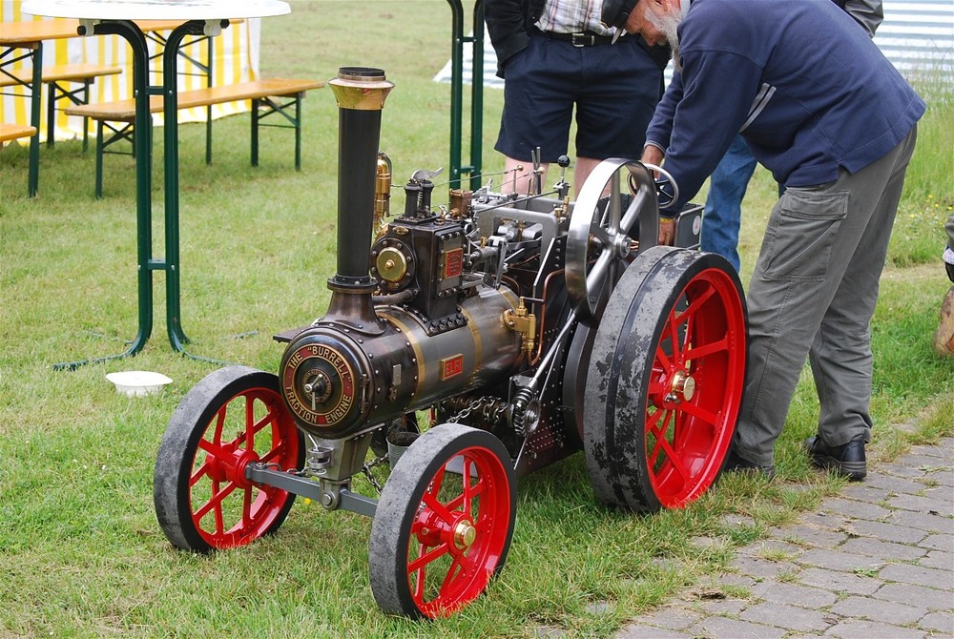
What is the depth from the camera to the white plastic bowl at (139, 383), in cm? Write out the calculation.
Edges: (107, 380), (172, 380)
Real size across the line of sight: about 27.3 cm
Size in the image = 172 - 107 = 65 px
Focal length: about 1160 px
Depth = focal length * real size / size in the image = 1160 * 27.3 / 65 = 487.2 cm
